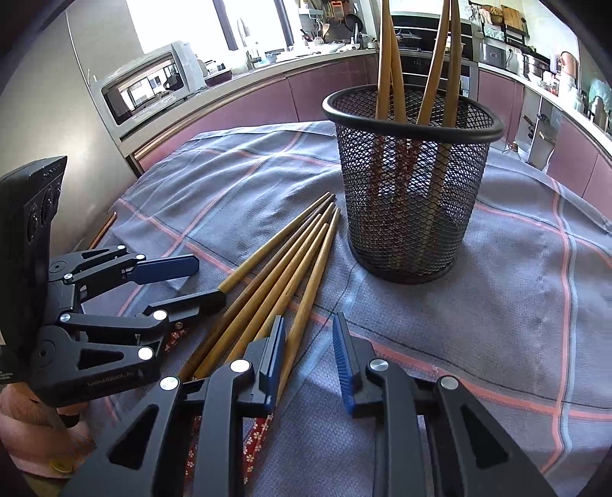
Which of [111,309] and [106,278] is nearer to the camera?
[106,278]

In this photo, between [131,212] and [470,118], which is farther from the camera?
[131,212]

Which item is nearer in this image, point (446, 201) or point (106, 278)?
point (446, 201)

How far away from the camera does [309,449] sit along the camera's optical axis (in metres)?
0.088

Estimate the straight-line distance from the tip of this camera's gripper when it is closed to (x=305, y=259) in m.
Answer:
0.047

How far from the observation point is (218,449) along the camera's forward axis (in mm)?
40

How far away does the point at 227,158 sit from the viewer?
0.288 meters

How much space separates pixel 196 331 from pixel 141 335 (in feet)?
0.166

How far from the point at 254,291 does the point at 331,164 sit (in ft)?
0.506

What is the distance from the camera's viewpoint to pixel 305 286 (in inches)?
5.73

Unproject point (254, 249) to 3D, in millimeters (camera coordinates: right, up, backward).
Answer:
(-40, 12, -177)

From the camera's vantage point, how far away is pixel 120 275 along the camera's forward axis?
131mm

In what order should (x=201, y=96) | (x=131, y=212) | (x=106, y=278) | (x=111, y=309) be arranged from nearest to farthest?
(x=106, y=278) → (x=111, y=309) → (x=131, y=212) → (x=201, y=96)

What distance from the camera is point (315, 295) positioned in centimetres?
14.1

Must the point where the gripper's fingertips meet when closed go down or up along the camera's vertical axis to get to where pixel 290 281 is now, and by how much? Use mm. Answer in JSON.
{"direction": "up", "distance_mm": 26}

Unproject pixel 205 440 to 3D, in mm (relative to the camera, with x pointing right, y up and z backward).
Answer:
(-25, -44, -42)

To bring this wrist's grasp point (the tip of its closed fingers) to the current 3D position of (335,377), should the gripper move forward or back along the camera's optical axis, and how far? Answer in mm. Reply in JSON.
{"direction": "back", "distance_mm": 19}

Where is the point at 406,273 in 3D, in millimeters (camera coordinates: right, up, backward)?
(58, -5, -129)

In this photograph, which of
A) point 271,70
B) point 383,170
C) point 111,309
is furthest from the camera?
point 271,70

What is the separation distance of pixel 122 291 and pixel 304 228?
19.2 centimetres

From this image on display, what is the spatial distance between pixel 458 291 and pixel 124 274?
227mm

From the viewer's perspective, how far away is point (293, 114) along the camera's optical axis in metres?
0.895

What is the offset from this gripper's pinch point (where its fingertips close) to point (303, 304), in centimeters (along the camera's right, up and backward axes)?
(-0.4, 1.4, -0.6)

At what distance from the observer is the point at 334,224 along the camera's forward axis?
0.170m

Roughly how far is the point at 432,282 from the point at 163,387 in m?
0.146

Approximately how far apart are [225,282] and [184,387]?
0.320 feet

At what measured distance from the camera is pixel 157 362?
0.277 ft
